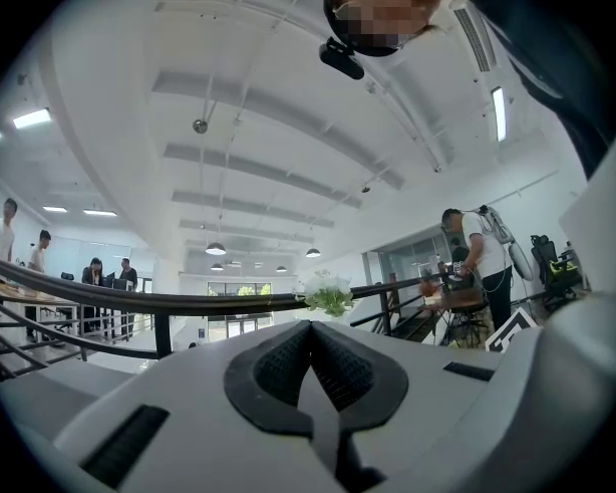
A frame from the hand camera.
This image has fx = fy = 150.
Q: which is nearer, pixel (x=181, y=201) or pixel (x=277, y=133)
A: pixel (x=277, y=133)
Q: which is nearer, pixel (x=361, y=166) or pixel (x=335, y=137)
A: pixel (x=335, y=137)
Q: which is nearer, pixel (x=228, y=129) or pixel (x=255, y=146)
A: pixel (x=228, y=129)
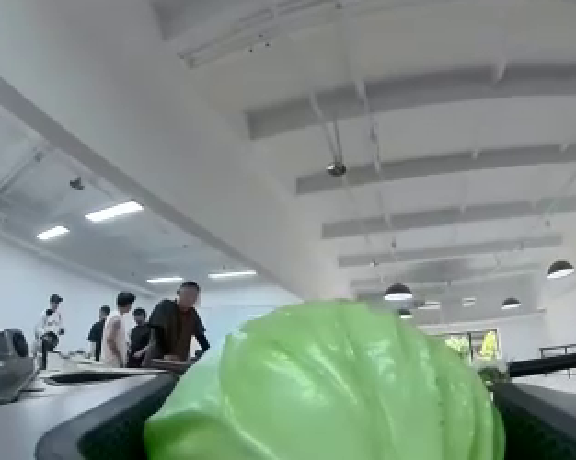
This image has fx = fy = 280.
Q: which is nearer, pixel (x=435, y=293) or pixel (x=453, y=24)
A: pixel (x=453, y=24)
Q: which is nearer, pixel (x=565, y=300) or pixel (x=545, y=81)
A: pixel (x=545, y=81)
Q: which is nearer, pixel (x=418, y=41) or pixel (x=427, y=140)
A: pixel (x=418, y=41)
